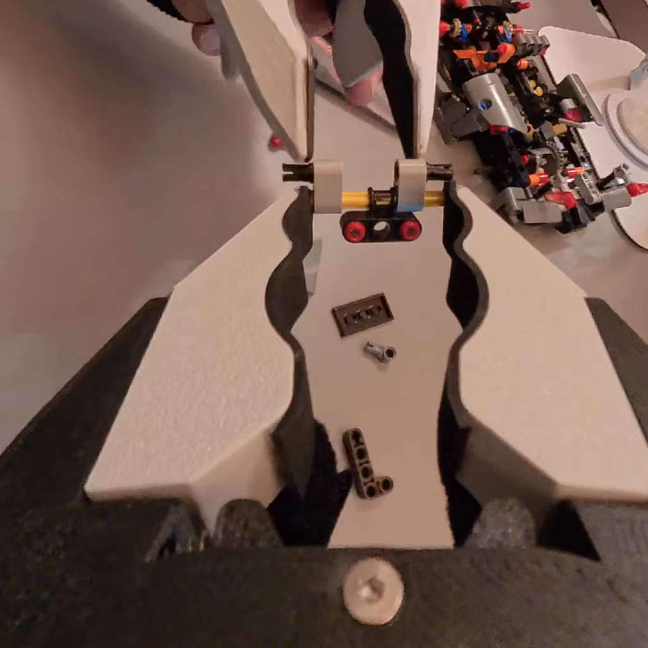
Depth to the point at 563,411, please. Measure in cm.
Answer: 7.2 cm
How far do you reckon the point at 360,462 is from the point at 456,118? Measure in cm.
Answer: 21.8 cm
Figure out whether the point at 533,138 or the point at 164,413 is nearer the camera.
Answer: The point at 164,413
